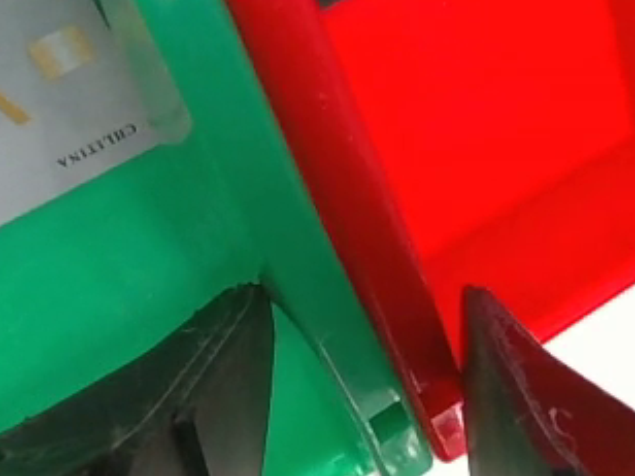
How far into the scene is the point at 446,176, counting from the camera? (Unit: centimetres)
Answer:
21 centimetres
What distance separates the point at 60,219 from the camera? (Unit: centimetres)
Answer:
19 centimetres
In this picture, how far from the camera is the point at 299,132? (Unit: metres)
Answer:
0.12 metres
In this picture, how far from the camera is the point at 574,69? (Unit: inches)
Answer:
8 inches
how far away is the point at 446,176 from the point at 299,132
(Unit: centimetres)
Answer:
10 centimetres
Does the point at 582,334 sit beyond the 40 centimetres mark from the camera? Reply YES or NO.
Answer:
NO
